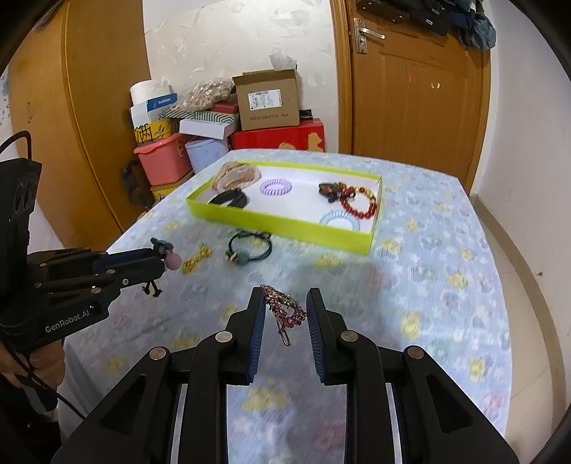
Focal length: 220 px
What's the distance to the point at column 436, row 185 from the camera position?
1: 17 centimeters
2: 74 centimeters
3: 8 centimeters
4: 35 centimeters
4
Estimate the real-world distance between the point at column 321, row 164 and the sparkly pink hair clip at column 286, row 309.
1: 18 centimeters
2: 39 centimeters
2
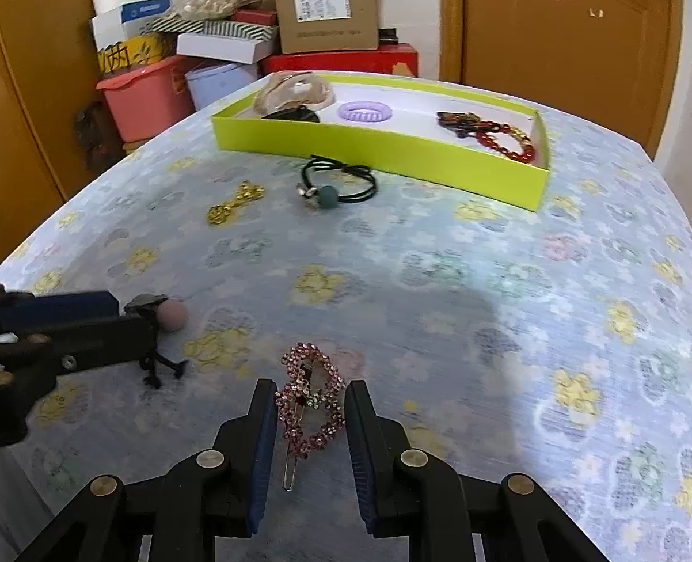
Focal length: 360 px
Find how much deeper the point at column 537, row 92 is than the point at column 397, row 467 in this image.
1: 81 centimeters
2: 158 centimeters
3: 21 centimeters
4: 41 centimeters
1
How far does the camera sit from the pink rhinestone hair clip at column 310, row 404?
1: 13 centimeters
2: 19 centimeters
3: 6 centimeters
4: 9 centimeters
1
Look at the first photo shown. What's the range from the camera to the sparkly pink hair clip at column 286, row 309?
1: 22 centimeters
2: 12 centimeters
2
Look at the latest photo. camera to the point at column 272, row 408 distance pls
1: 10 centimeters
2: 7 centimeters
1
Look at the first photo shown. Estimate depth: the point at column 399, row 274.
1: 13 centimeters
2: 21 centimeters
2
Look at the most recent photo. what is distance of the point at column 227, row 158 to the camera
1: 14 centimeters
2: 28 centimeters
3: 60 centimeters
2
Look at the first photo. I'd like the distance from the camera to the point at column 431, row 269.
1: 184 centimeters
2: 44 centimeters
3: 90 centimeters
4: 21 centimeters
4
